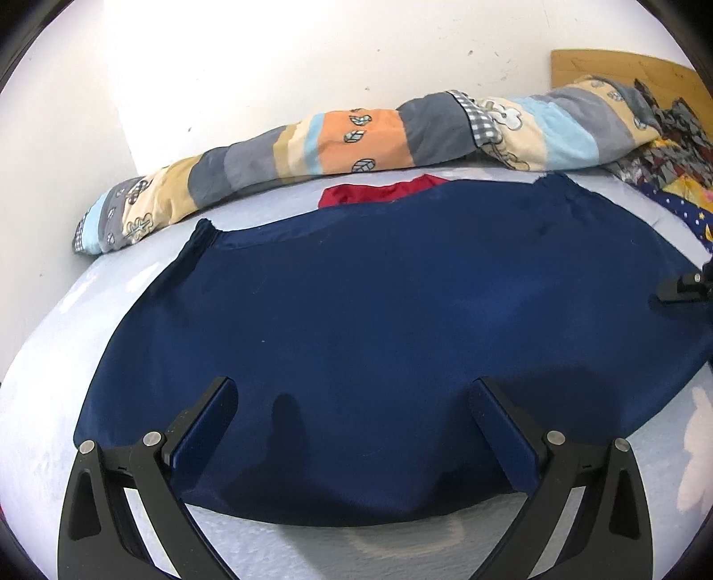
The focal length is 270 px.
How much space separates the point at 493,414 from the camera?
85mm

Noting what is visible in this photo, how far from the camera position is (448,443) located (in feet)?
0.339

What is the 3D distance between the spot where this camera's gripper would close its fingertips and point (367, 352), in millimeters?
19

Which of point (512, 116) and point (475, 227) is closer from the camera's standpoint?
point (475, 227)

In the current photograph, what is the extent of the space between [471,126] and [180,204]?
0.654m

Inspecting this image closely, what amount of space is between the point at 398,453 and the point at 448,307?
8.9cm

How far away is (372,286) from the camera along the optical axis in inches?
7.13

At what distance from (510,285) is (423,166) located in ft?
1.348

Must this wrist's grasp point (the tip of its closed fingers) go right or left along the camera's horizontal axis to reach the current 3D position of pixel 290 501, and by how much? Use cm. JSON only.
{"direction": "left", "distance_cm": 2.8}

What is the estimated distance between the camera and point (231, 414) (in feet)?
0.338

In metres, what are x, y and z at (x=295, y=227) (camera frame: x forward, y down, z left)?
(0.291, -0.078, 0.065)

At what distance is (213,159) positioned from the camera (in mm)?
507

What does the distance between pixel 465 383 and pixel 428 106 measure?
0.514 meters

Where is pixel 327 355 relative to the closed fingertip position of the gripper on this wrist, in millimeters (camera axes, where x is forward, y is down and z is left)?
(20, -3, 15)

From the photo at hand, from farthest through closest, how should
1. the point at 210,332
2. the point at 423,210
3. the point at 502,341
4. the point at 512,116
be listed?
the point at 512,116 > the point at 423,210 > the point at 210,332 > the point at 502,341

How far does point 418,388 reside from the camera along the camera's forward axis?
126mm

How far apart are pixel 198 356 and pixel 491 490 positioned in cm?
19.2

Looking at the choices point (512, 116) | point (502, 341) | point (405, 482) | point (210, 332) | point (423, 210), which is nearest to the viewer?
point (405, 482)

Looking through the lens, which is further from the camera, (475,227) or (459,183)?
(459,183)

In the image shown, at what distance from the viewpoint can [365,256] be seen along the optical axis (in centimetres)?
20.5

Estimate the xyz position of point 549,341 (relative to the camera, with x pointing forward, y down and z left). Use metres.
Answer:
(0.126, 0.024, -0.110)

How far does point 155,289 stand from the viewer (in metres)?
0.242

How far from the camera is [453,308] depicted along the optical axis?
15.6 cm

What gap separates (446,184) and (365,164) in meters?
0.252

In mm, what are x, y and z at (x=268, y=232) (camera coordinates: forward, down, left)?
(297, -75, 97)

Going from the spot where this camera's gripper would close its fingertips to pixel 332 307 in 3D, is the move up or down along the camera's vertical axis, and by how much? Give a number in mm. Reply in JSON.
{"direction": "up", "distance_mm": 29}

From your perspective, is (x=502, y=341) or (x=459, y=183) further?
(x=459, y=183)
